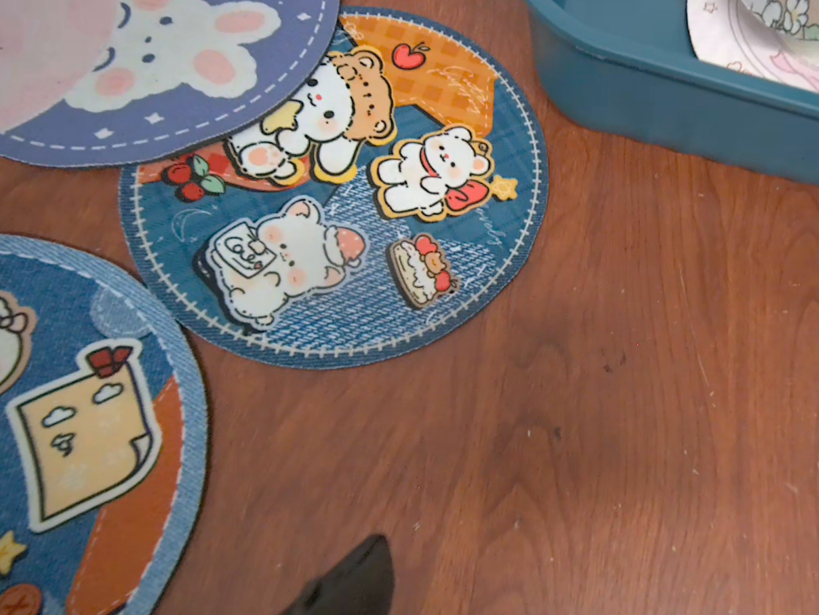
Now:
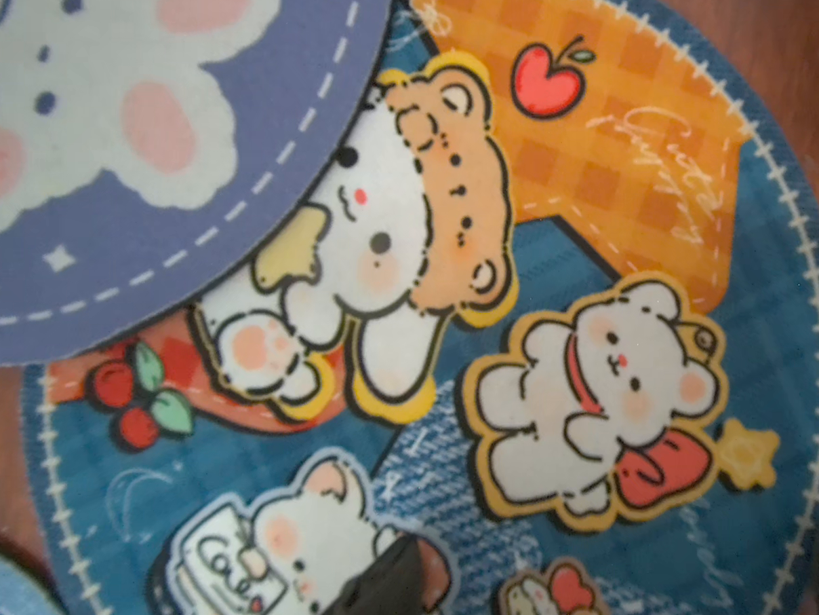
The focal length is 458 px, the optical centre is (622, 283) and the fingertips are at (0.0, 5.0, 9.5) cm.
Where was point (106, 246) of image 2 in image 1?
[182, 112]
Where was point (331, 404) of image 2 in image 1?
[302, 178]
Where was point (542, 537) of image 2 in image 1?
[410, 225]
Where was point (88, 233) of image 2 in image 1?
[172, 107]
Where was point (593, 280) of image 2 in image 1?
[432, 127]
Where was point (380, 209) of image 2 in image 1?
[328, 101]
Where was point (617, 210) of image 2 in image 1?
[442, 101]
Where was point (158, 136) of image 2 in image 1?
[214, 70]
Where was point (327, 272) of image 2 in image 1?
[300, 126]
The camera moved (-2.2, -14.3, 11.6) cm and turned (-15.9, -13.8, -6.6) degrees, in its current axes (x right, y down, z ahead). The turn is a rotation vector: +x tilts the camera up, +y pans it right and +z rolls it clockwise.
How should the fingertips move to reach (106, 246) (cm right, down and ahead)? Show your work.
Match in image 1: (182, 112)
Lens distortion: small
With the camera's turn undone = (182, 112) rotated by (15.9, 13.8, 6.6) degrees = (337, -50)
Disparity in y = -50 - 246 = -296 px
Pixels from centre = -50 - 283 = -333 px
Depth = (focal length * move down - pixels from centre * move ahead) / disparity = (458 * (-14.3) - (-333) * 11.6) / (-296) = (-6549.4 - (-3862.8)) / (-296) = -2686.6 / (-296) = 9.1 cm
Right of the camera = (x - centre x) * depth / focal length = (106 - 622) * 9.1 / 458 = -10.3 cm
Down from the camera = (y - centre y) * depth / focal length = (246 - 283) * 9.1 / 458 = -0.7 cm
From the fingertips = (right, down, depth) - fingertips = (-10.3, -0.7, 9.1) - (0.0, 5.0, 9.5) = (-10.3, -5.7, -0.4) cm
Between the fingers? no
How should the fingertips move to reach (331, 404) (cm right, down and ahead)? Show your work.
Match in image 1: (302, 178)
Lens distortion: small
With the camera's turn undone = (302, 178) rotated by (15.9, 13.8, 6.6) degrees = (440, 24)
Disparity in y = 24 - 404 = -380 px
Pixels from centre = 24 - 283 = -259 px
Depth = (focal length * move down - pixels from centre * move ahead) / disparity = (458 * (-14.3) - (-259) * 11.6) / (-380) = (-6549.4 - (-3004.4)) / (-380) = -3545 / (-380) = 9.3 cm
Right of the camera: about -5.9 cm
Down from the camera: about 2.3 cm
From the fingertips = (right, down, depth) - fingertips = (-5.9, 2.3, 9.3) - (0.0, 5.0, 9.5) = (-5.9, -2.7, -0.2) cm
Between the fingers? no
